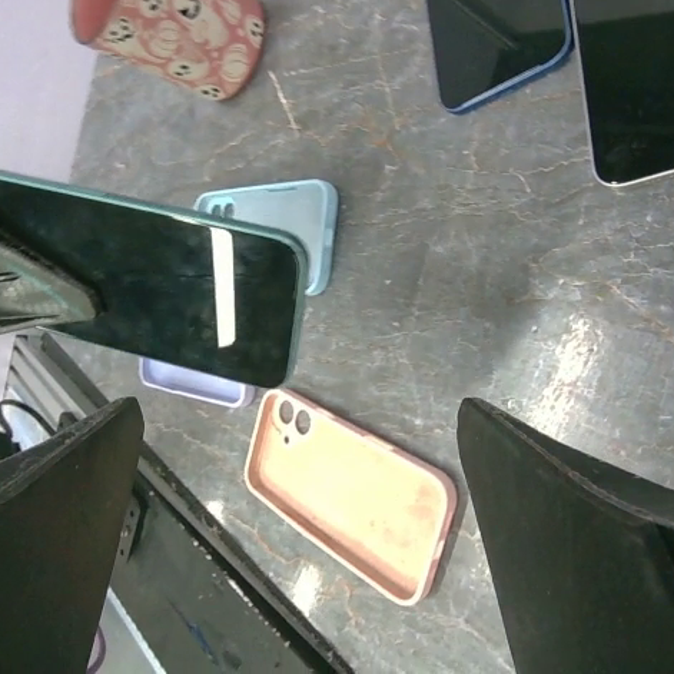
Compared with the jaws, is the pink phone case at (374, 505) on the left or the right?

Right.

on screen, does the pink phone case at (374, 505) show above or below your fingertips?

Below.

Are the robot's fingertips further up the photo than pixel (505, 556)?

Yes.

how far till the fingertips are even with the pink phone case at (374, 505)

About 51 mm.

